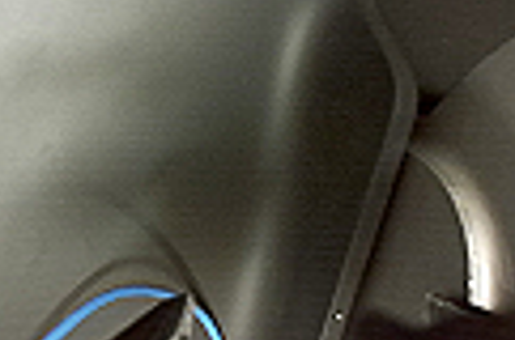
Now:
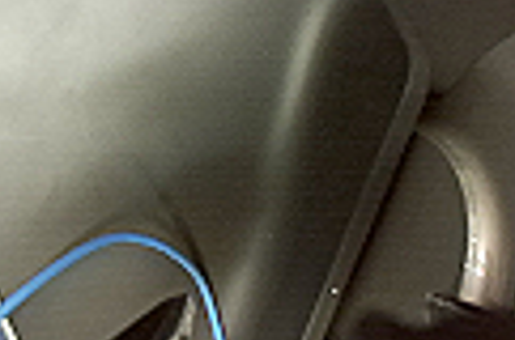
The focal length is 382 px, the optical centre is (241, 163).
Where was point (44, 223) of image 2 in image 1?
[36, 281]
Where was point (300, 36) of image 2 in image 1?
[279, 61]
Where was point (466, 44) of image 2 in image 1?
[450, 41]
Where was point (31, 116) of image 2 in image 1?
[9, 177]
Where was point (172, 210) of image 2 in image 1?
[166, 250]
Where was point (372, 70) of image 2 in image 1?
[357, 92]
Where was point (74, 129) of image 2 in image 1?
[55, 184]
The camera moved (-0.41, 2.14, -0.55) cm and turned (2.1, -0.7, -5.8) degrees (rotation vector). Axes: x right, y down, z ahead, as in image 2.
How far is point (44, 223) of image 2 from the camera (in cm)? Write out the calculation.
Match in image 1: (36, 281)
Lens distortion: small
Without the rotation = (36, 281) rotated by (-2.1, 0.7, 5.8) degrees = (28, 274)
Parallax in y = 274 - 223 = 51 px
Pixels from centre = 274 - 163 = 111 px
Depth = (focal length · move down - pixels from centre · move ahead) / parallax = (382 · 2.14 - 111 · (-0.55)) / 51 = (817.48 - (-61.05)) / 51 = 878.53 / 51 = 17.2 cm
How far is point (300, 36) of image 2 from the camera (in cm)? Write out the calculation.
Match in image 1: (279, 61)
Lens distortion: small
Without the rotation = (279, 61) rotated by (-2.1, 0.7, 5.8) degrees = (293, 80)
Parallax in y = 80 - 36 = 44 px
Pixels from centre = 80 - 163 = -83 px
Depth = (focal length · move down - pixels from centre · move ahead) / parallax = (382 · 2.14 - (-83) · (-0.55)) / 44 = (817.48 - 45.65) / 44 = 771.83 / 44 = 17.5 cm
